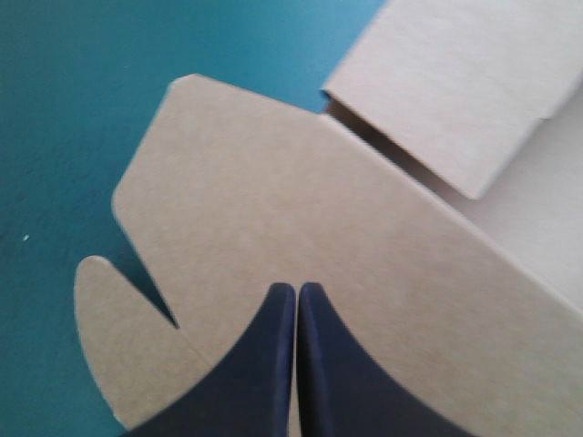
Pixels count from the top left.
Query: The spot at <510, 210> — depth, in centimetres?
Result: 31.5 cm
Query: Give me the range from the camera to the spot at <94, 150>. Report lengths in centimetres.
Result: 41.0 cm
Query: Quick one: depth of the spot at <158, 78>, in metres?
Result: 0.412 m
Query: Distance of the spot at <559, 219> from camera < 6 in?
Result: no
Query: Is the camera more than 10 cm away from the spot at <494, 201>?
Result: yes
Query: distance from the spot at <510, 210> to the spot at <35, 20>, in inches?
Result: 18.8 in
